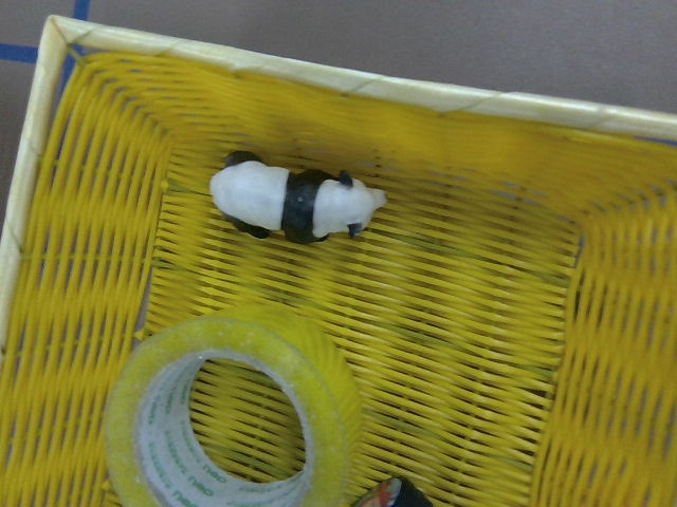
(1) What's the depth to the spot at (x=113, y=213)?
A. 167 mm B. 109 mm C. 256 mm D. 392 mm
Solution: C.
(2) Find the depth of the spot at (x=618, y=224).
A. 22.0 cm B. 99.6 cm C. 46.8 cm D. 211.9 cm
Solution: A.
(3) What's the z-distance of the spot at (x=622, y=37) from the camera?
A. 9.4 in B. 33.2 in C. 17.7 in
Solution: A.
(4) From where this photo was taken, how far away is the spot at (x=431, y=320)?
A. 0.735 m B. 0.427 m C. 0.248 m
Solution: C.
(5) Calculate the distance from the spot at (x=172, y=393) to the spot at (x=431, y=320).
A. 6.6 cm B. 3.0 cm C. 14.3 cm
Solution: C.
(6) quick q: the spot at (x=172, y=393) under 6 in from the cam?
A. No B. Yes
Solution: A.
